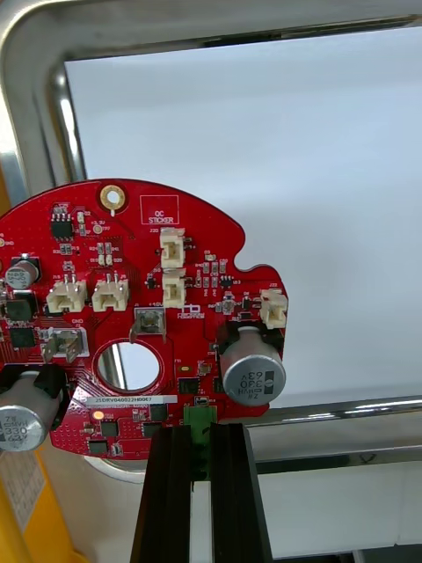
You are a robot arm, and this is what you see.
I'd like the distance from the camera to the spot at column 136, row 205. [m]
0.097
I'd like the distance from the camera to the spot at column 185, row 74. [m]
0.166
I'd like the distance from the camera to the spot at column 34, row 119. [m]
0.158
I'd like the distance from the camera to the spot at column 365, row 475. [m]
0.250
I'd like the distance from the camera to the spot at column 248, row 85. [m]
0.168
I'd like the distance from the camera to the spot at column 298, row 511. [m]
0.259
